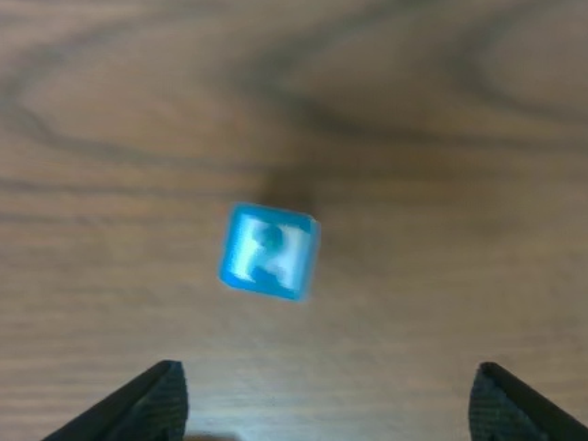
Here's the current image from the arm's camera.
From the camera's viewpoint, the closer of the spot at pixel <430, 154> and the spot at pixel <296, 298> is the spot at pixel <296, 298>.
Straight-line distance, the spot at pixel <296, 298> to the spot at pixel <422, 115>: 3.9 inches.
The depth of the spot at pixel <129, 415> is 2.9 inches.
Along the camera's viewing axis, the spot at pixel <564, 345> is 7.0 inches out.
Measured from the camera, the spot at pixel <482, 185> is 7.3 inches away.
Along the camera's viewing axis, the spot at pixel <422, 115> is 7.5 inches out.
The distance of the spot at pixel <162, 324> from the spot at pixel <430, 154> is about 5.3 inches.
